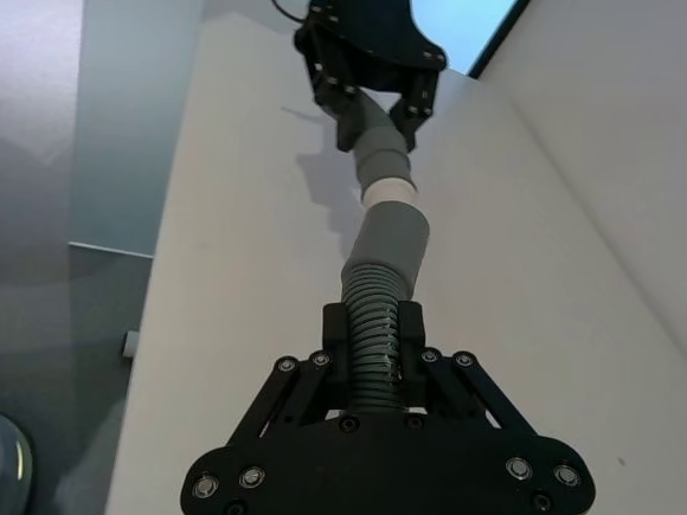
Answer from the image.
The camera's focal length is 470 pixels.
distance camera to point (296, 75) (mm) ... 508
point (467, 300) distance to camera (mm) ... 344
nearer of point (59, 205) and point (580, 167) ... point (580, 167)
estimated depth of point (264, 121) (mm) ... 429
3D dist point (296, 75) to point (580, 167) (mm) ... 399
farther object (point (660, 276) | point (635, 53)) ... point (635, 53)
